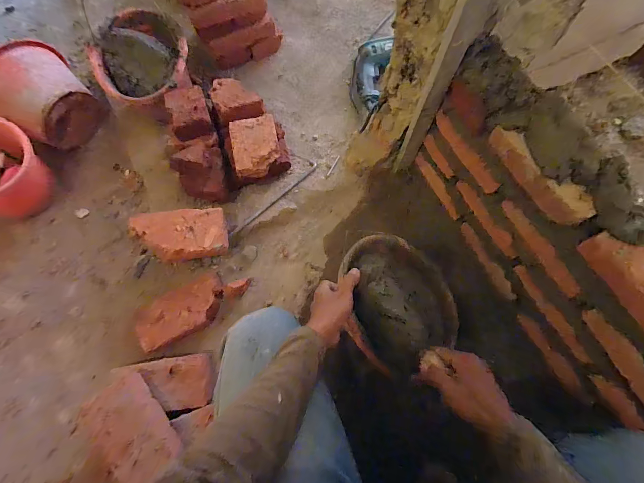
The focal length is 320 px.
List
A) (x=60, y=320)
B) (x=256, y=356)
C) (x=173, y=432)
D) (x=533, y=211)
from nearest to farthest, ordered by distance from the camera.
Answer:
(x=256, y=356) → (x=533, y=211) → (x=173, y=432) → (x=60, y=320)

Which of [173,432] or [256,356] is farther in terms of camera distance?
[173,432]

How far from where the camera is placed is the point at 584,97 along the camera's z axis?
0.838 metres

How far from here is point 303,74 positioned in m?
0.950

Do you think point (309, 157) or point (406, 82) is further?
point (309, 157)

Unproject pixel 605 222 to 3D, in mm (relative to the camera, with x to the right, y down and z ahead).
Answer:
(405, -27, 456)

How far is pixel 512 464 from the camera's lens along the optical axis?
374 mm

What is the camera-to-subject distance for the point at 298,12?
1007 mm

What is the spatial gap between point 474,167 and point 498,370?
1.455 ft

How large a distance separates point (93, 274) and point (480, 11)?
0.934 meters

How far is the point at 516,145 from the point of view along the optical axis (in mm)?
497

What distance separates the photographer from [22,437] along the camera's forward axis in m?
0.677

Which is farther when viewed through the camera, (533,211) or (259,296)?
(259,296)

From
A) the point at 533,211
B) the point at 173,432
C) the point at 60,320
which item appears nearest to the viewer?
the point at 533,211

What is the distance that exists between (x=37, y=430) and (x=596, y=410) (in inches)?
44.01

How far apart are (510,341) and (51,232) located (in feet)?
3.684

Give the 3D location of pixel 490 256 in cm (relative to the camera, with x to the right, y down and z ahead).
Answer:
(36.2, 3.3, 68.6)

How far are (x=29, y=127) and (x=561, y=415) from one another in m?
1.350

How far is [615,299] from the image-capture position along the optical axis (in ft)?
1.512

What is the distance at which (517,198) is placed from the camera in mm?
544

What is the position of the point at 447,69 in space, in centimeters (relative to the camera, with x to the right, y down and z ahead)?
(20.6, -28.2, 52.3)

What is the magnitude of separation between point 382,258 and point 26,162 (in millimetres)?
830

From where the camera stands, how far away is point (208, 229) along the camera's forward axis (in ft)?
2.266
